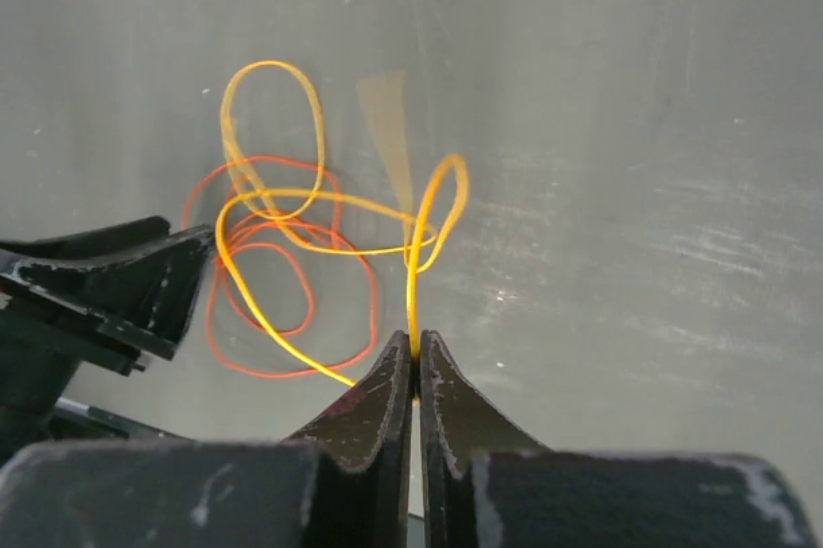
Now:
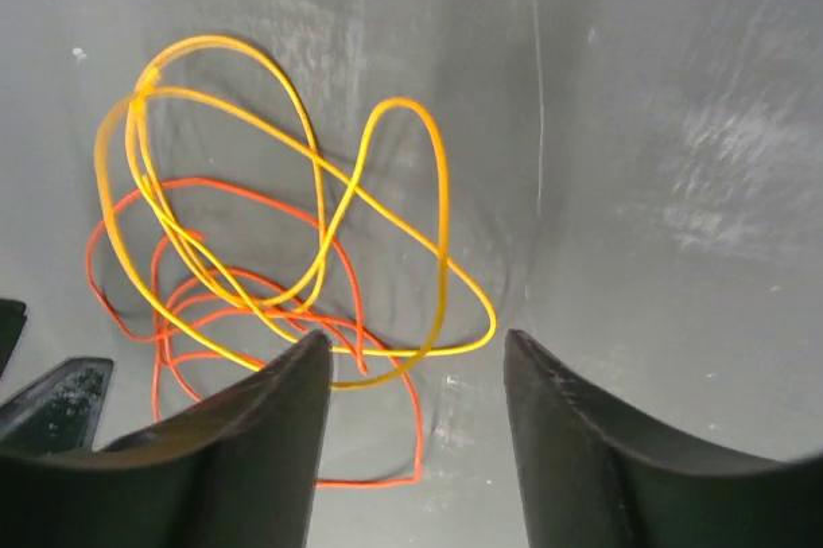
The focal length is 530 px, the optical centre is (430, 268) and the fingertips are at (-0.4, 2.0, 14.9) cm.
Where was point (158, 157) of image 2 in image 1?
[239, 144]
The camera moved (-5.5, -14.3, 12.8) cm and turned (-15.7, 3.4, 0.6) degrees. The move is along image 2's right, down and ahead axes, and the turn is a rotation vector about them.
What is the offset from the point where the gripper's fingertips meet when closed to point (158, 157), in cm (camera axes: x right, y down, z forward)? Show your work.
Match in image 1: (239, 144)
Lens distortion: small
Corrected for the turn = (239, 144) rotated by (15.7, -3.4, -0.6) degrees = (176, -27)
Parallax in y = -27 - 157 = -184 px
Pixels from centre = -27 - 268 = -295 px
Depth = (focal length * move down - pixels from centre * move ahead) / parallax = (530 * (-14.3) - (-295) * 12.8) / (-184) = (-7579 - (-3776)) / (-184) = -3803 / (-184) = 20.7 cm
Right of the camera ≈ -10.8 cm
Down from the camera ≈ -4.4 cm
From the fingertips = (right, down, depth) - fingertips = (-10.8, -4.4, 20.7) - (-0.4, 2.0, 14.9) = (-10.4, -6.4, 5.8) cm
If I closed now, would that point be between the fingertips? no
